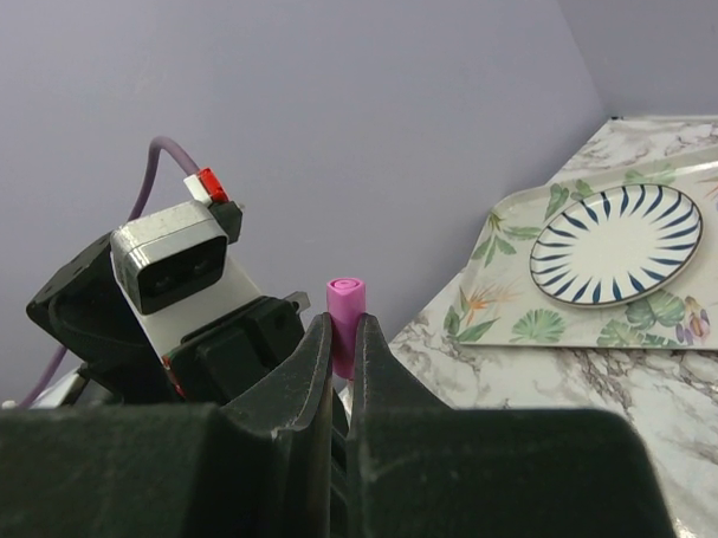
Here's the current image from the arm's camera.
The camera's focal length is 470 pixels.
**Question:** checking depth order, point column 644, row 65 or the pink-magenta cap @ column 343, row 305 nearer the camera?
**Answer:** pink-magenta cap @ column 343, row 305

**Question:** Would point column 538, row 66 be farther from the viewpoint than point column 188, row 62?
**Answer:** yes

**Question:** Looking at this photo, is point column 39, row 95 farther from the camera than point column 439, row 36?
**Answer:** no

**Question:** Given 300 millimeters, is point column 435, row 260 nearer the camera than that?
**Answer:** no

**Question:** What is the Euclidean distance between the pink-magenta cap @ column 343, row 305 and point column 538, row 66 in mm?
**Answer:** 759

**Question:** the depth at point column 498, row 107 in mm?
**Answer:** 745

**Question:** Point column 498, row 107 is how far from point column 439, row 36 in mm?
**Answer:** 151

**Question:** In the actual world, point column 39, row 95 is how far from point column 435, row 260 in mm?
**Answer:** 592

